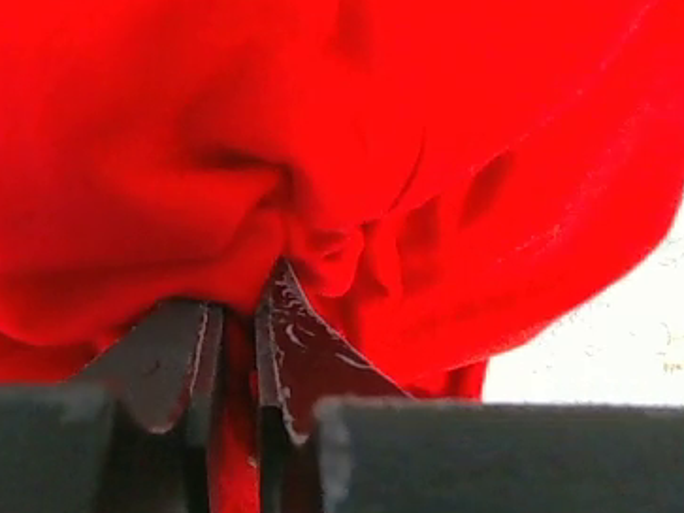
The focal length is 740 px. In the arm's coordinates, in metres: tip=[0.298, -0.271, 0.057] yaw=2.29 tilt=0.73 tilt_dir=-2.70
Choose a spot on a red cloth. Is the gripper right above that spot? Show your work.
Red cloth: pixel (125, 8)
Spot straight below the gripper: (198, 215)
Offset right in the image ≈ -0.026 m
Offset up in the image ≈ 0.049 m
Image right, in the arm's axes = (cos(yaw), sin(yaw)) = (cos(2.29), sin(2.29)) = (-0.659, 0.752)
Image up, in the arm's axes = (-sin(yaw), cos(yaw)) = (-0.752, -0.659)
Move = offset right · image right + offset up · image up = -0.026 · (-0.659, 0.752) + 0.049 · (-0.752, -0.659) = (-0.020, -0.052) m
Target = tip + move = (0.298, -0.271) + (-0.020, -0.052) = (0.278, -0.323) m
Length of the move = √((-0.020)² + (-0.052)²) = 0.056 m
Lined up (within 0.02 m)? 0.056 ≥ 0.02, so no
